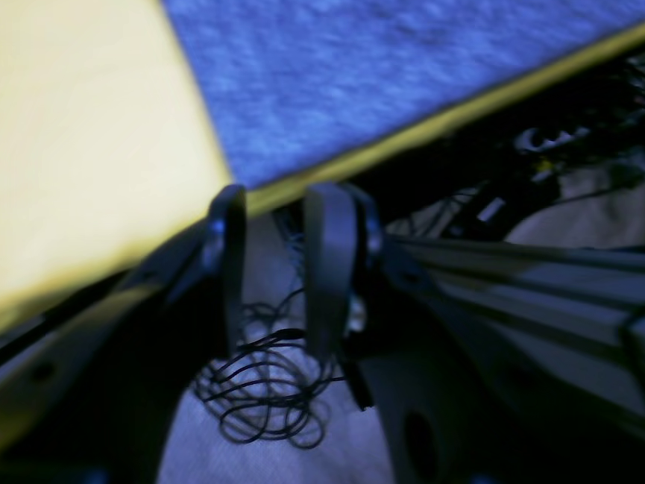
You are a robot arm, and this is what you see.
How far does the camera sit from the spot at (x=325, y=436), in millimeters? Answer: 828mm
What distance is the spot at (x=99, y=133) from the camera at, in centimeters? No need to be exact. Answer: 11cm
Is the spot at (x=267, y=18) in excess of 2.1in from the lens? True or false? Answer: True
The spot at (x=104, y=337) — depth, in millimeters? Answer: 64mm
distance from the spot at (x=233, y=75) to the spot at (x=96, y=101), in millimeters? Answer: 41mm
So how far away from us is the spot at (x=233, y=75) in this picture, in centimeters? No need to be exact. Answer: 12cm
